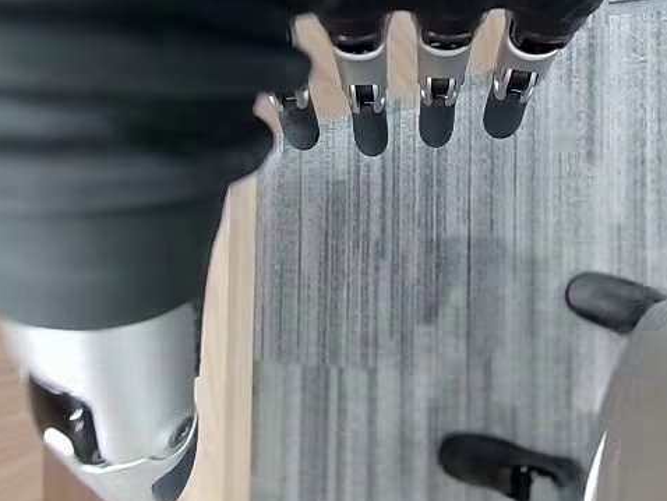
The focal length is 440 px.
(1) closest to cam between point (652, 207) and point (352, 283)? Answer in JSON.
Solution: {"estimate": "point (652, 207)"}
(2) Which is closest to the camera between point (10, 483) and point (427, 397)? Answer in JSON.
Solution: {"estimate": "point (10, 483)"}
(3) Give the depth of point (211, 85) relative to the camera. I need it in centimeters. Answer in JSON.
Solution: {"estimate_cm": 5}
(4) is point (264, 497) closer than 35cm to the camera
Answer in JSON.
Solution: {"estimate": false}
